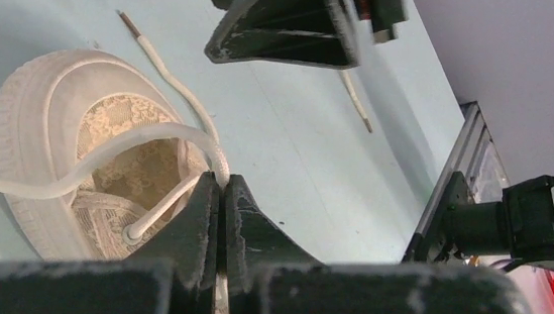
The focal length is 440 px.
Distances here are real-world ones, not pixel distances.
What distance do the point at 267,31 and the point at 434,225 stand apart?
1.369 feet

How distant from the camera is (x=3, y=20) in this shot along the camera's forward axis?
0.694 ft

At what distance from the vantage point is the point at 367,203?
0.46 meters

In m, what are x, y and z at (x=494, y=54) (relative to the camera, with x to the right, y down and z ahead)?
(0.354, -0.170, 0.739)

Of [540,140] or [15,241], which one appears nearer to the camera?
[15,241]

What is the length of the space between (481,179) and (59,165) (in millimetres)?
680

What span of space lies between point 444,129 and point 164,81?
49.7cm

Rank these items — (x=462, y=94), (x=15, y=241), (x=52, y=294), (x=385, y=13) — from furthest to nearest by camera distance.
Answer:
(x=462, y=94) → (x=15, y=241) → (x=385, y=13) → (x=52, y=294)

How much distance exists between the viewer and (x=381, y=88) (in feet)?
1.76

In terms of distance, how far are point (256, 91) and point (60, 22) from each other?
6.51 inches

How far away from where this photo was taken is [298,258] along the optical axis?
79 mm

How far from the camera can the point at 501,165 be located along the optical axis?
0.82 meters

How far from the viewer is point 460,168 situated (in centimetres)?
67.0

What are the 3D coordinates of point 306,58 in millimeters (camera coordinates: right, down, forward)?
(14, -49, 214)

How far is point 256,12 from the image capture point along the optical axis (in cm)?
19.5

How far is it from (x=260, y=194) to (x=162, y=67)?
4.80 inches

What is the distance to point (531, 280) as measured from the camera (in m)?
0.80

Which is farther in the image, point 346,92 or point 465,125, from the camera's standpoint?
point 465,125

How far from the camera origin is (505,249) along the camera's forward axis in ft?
1.71

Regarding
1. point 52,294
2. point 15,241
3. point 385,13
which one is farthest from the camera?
point 15,241

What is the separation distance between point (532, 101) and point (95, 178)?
2.486ft

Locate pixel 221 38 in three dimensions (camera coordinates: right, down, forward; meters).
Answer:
(-0.028, -0.059, 0.212)

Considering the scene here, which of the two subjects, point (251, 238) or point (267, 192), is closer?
point (251, 238)
